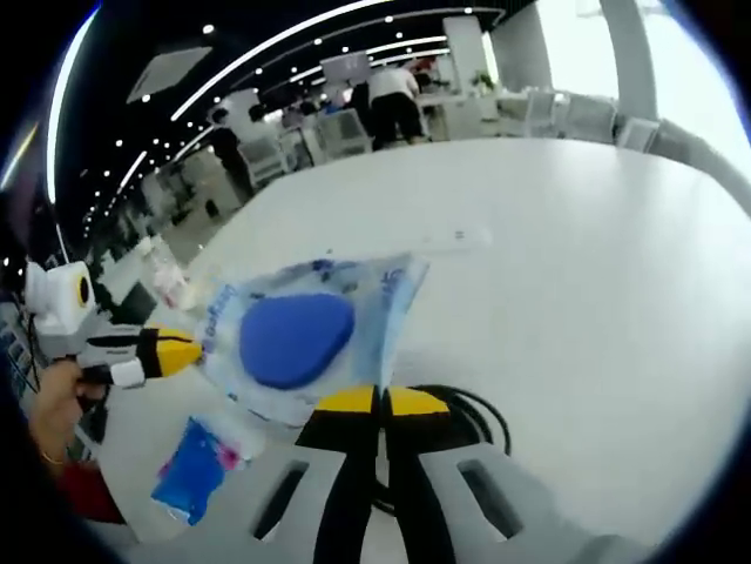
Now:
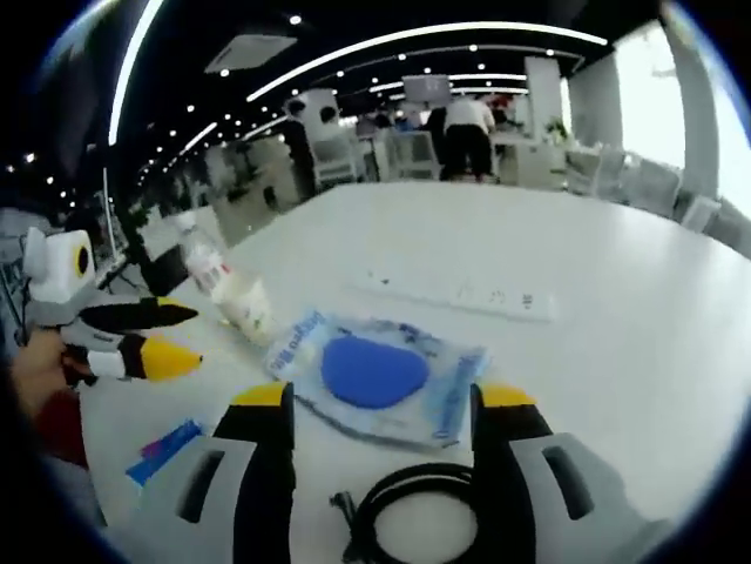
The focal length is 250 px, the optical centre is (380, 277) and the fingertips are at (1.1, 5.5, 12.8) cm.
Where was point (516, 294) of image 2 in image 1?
[449, 232]
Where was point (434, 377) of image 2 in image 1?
[361, 316]
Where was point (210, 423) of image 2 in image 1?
[209, 419]
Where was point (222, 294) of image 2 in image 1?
[190, 300]
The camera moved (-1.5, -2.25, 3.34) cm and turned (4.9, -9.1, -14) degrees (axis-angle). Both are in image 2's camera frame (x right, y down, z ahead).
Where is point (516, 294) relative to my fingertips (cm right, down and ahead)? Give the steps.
Same point in image 1: (449, 232)
Lens distortion: too large to triangulate
Estimated depth ≈ 29.1 cm
Right of the camera ≈ 17.8 cm
Down from the camera ≈ 2.2 cm
Offset = (right, down, depth) - fingertips = (17.8, 2.2, 29.1) - (1.1, 5.5, 12.8) = (16.7, -3.3, 16.3) cm
If I closed now, would that point be between the fingertips? no
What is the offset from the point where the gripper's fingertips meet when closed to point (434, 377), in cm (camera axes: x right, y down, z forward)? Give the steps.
Same point in image 1: (361, 316)
Lens distortion: too large to triangulate
Estimated depth ≈ 20.9 cm
Right of the camera ≈ 4.9 cm
Down from the camera ≈ 9.0 cm
Offset = (right, down, depth) - fingertips = (4.9, 9.0, 20.9) - (1.1, 5.5, 12.8) = (3.8, 3.5, 8.1) cm
If I closed now, would that point be between the fingertips? no
